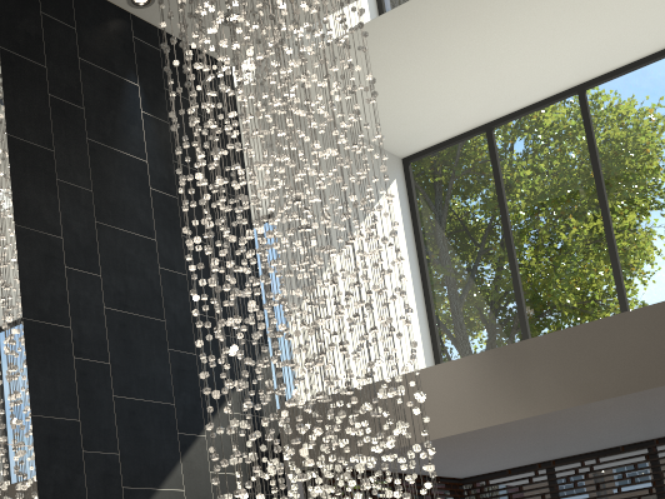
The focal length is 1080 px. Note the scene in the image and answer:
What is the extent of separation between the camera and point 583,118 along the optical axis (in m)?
9.77

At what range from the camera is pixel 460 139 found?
409 inches

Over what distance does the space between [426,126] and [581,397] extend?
3.96 metres

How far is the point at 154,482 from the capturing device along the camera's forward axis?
6.38 m

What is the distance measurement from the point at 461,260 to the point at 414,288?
1.62 feet

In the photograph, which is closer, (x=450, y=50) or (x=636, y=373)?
(x=636, y=373)

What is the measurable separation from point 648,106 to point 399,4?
256 centimetres

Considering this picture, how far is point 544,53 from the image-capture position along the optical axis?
9.24 metres

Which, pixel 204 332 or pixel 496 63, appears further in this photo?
pixel 496 63

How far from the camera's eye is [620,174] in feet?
31.1

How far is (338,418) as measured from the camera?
595 centimetres

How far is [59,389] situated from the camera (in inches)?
235

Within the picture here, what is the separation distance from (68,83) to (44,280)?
4.65 ft

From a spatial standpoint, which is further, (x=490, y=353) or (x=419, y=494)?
(x=419, y=494)

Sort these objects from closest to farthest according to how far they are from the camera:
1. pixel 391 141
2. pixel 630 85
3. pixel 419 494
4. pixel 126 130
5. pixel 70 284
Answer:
pixel 70 284, pixel 126 130, pixel 419 494, pixel 630 85, pixel 391 141

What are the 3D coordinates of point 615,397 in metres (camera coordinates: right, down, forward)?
(1.72, 0.91, 6.69)

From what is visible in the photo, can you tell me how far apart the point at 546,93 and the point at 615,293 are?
74.3 inches

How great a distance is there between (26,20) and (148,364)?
2.22 meters

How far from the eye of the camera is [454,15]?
8.48m

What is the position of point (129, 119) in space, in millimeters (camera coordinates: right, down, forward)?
(-1355, -851, 7315)

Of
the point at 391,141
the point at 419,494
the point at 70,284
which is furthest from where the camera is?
the point at 391,141

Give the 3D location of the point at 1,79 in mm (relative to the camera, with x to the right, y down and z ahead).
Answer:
(-1938, -986, 6415)

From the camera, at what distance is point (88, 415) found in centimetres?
609
